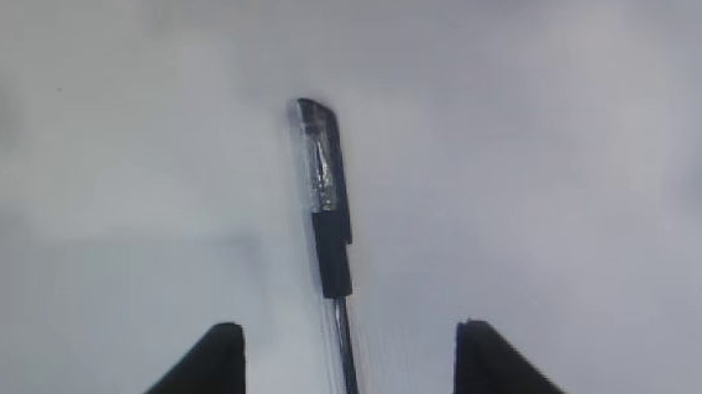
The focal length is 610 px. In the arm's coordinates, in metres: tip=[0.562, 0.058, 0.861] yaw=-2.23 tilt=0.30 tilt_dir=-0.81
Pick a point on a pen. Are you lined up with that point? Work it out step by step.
Pen: pixel (329, 251)
Where the gripper would land: (336, 284)
Gap right in the image ≈ -0.003 m
Gap up in the image ≈ 0.012 m
Image right, in the arm's axes = (cos(yaw), sin(yaw)) = (cos(-2.23), sin(-2.23)) = (-0.612, -0.790)
Image up, in the arm's axes = (-sin(yaw), cos(yaw)) = (0.790, -0.612)
Move = gap right × image right + gap up × image up = -0.003 × (-0.612, -0.790) + 0.012 × (0.790, -0.612) = (0.011, -0.005) m
New position = tip + move = (0.562, 0.058) + (0.011, -0.005) = (0.573, 0.053) m
Distance to move = √(0.011² + (-0.005)²) = 0.012 m
Lined up (within 0.02 m)? 0.012 < 0.02, so yes
